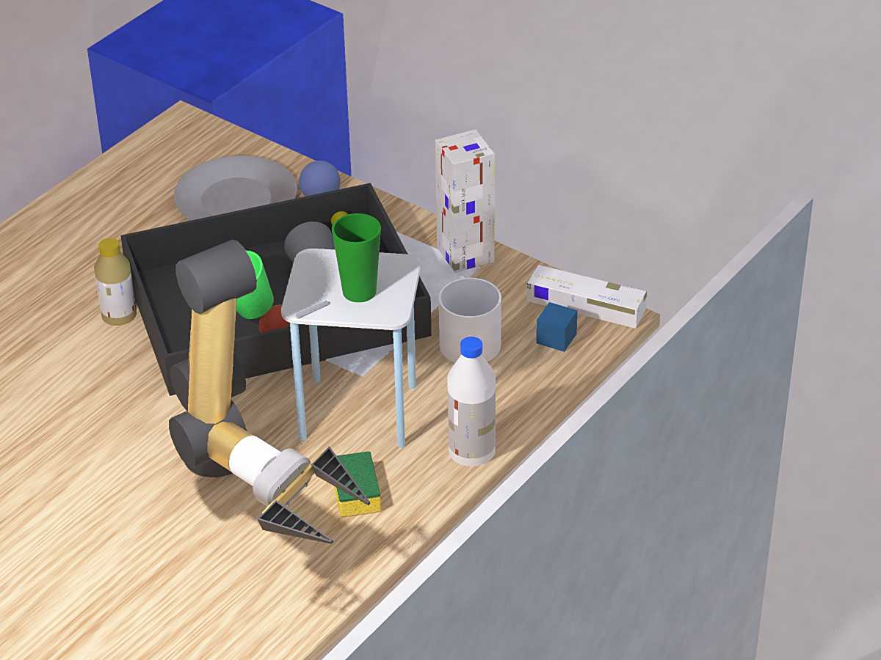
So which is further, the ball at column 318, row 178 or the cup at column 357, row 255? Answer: ball
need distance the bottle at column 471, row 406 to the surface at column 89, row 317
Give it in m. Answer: 0.67
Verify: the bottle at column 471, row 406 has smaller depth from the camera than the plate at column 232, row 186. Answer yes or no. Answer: Yes.
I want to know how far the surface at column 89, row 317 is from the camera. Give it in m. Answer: 3.22
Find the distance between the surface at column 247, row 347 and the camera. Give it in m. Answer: 3.07
